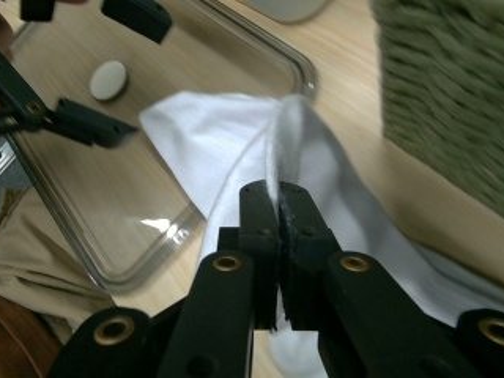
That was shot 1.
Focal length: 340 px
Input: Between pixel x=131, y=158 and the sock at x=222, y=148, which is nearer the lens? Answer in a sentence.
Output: Looking at the sock at x=222, y=148 and pixel x=131, y=158, the camera sits closer to the sock at x=222, y=148.
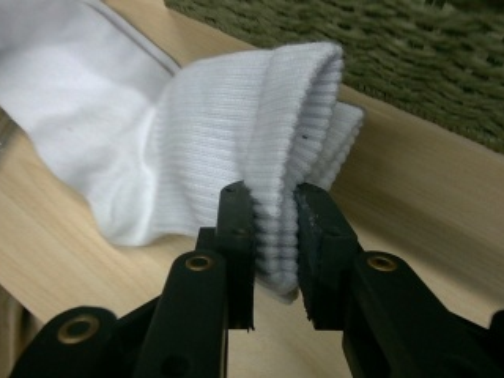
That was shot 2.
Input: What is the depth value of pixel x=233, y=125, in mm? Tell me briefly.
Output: Pixel x=233, y=125 sits 118 millimeters from the camera.
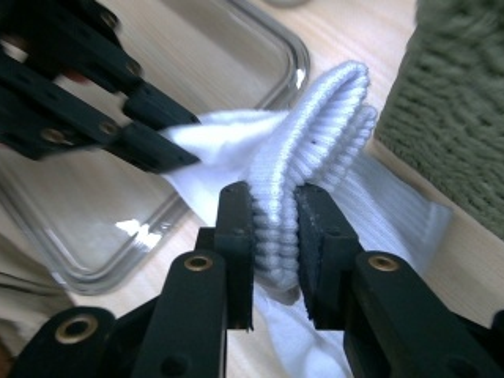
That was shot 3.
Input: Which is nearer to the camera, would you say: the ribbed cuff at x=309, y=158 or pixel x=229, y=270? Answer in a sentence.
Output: In the comparison between the ribbed cuff at x=309, y=158 and pixel x=229, y=270, the closer to the camera is pixel x=229, y=270.
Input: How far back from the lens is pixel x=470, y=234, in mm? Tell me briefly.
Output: The range from the camera to pixel x=470, y=234 is 172 millimeters.
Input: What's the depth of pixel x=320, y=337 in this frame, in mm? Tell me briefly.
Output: Pixel x=320, y=337 appears at a camera distance of 169 millimeters.
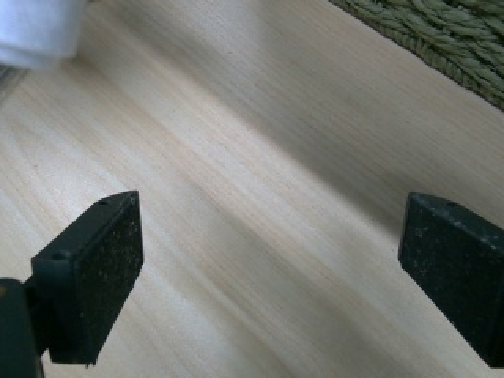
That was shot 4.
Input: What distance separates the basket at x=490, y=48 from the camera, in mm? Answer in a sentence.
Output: The estimated depth of the basket at x=490, y=48 from the camera is 106 millimeters.
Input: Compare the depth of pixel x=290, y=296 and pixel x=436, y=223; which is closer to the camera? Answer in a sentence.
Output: Checking pixel x=290, y=296 against pixel x=436, y=223, the one with less depth is pixel x=436, y=223.
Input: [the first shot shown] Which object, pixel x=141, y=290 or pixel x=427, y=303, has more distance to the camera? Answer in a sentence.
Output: Checking pixel x=141, y=290 against pixel x=427, y=303, the farther from the camera turns out to be pixel x=141, y=290.
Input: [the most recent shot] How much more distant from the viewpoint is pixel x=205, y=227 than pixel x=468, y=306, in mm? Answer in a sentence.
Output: Measured from the camera, pixel x=205, y=227 sits behind pixel x=468, y=306 by 59 millimeters.
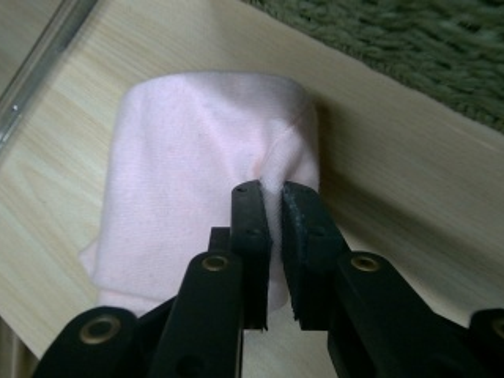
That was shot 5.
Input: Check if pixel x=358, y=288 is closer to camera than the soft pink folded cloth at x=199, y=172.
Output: yep
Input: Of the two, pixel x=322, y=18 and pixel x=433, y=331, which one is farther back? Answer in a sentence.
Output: Seen from the camera, of pixel x=322, y=18 and pixel x=433, y=331 the further one is pixel x=322, y=18.
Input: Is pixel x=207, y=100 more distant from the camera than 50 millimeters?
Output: yep
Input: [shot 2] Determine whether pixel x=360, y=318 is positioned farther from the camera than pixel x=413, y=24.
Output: nope
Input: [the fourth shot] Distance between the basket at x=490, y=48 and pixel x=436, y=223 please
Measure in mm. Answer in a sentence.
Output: The straight-line distance between the basket at x=490, y=48 and pixel x=436, y=223 is 66 millimeters.
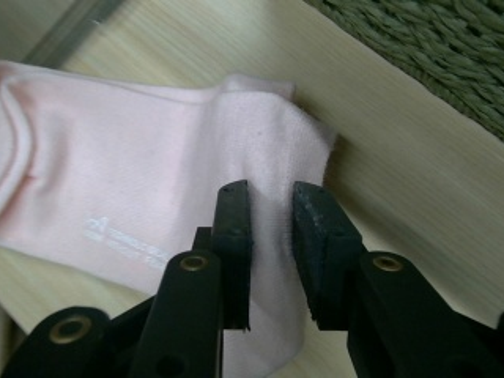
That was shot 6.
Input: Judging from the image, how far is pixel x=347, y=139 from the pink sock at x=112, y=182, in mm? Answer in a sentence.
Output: Between pixel x=347, y=139 and the pink sock at x=112, y=182, the distance is 96 millimeters.
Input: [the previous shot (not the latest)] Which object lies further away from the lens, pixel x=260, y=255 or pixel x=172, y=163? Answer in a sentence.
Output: Out of pixel x=260, y=255 and pixel x=172, y=163, the one further from the camera is pixel x=172, y=163.
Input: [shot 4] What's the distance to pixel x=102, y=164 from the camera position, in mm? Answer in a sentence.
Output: The estimated depth of pixel x=102, y=164 from the camera is 139 millimeters.
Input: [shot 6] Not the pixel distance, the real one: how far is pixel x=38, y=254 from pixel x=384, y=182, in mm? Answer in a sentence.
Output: The segment joining pixel x=38, y=254 and pixel x=384, y=182 has a length of 152 millimeters.
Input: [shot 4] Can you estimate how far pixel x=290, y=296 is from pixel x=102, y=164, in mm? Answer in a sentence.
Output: The direct distance between pixel x=102, y=164 and pixel x=290, y=296 works out to 91 millimeters.
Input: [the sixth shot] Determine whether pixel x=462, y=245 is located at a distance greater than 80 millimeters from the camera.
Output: yep
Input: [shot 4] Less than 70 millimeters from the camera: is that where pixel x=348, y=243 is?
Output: nope
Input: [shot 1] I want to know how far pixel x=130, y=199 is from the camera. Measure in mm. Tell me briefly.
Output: Along the camera's viewing axis, pixel x=130, y=199 is 240 millimeters out.
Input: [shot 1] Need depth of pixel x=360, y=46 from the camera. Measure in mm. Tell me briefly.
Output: The distance from the camera to pixel x=360, y=46 is 214 millimeters.
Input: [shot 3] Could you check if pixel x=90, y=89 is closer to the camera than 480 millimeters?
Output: yep
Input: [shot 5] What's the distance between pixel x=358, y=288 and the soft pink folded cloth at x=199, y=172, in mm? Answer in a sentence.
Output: The estimated distance from the soft pink folded cloth at x=199, y=172 to pixel x=358, y=288 is 66 millimeters.
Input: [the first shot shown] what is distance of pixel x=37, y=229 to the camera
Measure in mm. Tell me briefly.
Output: The camera sees pixel x=37, y=229 at a depth of 294 millimeters.
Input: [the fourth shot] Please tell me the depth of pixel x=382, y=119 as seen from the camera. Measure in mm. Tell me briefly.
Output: The camera's distance to pixel x=382, y=119 comes out to 130 millimeters.
